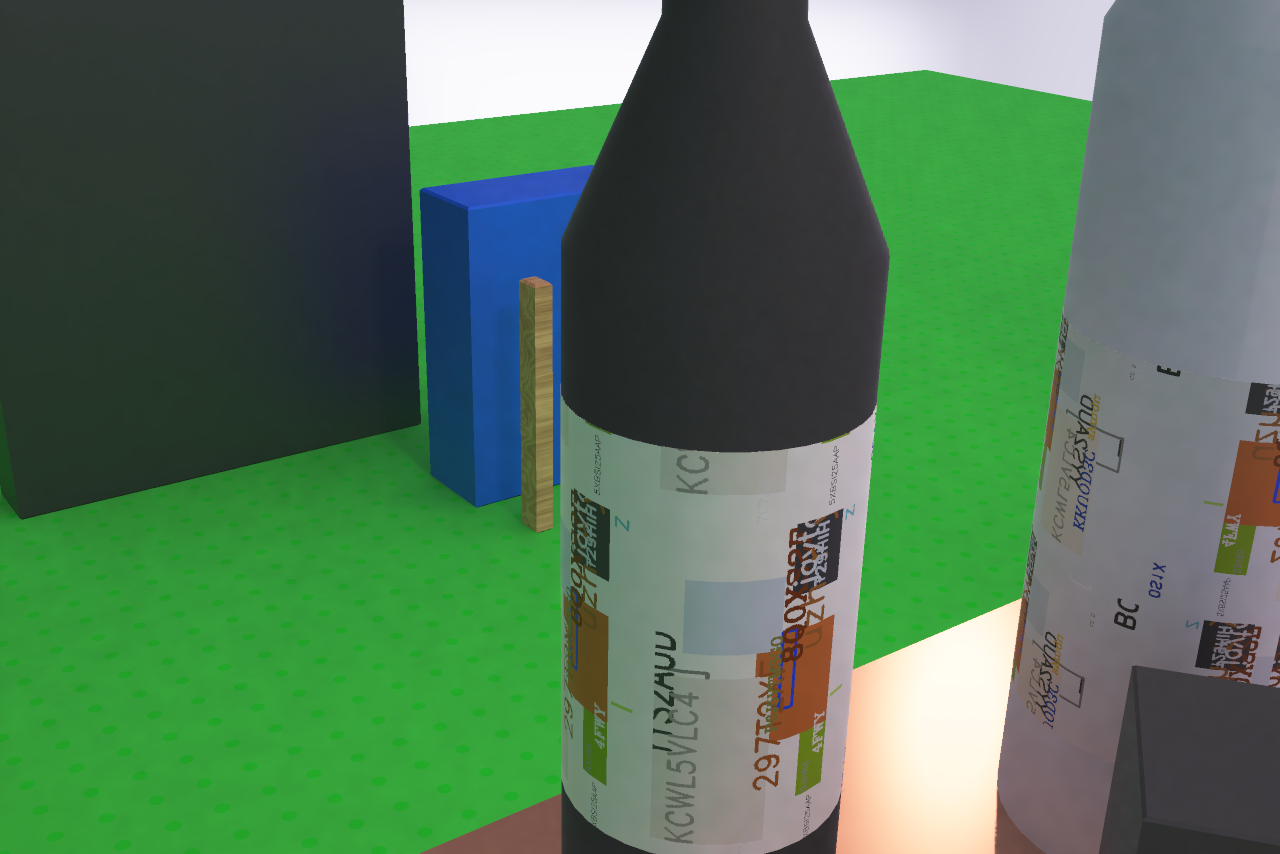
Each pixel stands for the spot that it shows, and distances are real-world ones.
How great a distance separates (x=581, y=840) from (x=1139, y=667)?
146 mm

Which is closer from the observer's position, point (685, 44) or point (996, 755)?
point (685, 44)

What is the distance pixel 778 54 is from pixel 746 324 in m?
0.057

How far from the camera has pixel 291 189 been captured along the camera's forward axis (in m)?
2.307

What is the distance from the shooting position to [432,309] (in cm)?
226.3

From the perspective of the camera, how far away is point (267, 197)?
2.287m

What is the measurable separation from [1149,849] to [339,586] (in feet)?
6.057

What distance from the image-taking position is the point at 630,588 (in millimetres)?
332

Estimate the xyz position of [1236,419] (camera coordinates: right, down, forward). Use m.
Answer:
(0.145, -0.002, 0.349)

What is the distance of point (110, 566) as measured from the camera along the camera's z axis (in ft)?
6.864

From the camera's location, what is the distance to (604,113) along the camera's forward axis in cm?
543.7

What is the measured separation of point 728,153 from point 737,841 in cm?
16.8

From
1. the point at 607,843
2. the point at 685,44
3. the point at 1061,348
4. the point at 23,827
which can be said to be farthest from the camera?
the point at 23,827

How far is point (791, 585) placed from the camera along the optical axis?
0.329 m

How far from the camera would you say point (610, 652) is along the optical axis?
342 millimetres

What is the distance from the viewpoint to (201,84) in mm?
2167

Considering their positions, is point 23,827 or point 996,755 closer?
point 996,755

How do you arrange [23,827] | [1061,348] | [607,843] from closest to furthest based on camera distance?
[607,843]
[1061,348]
[23,827]

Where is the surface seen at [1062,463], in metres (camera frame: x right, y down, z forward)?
(0.115, 0.010, 0.389)

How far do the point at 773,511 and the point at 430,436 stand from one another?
2.082 meters

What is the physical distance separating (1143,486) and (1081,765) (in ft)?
0.288

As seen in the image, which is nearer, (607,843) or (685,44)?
(685,44)

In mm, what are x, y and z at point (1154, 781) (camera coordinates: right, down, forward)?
(107, 74, 298)
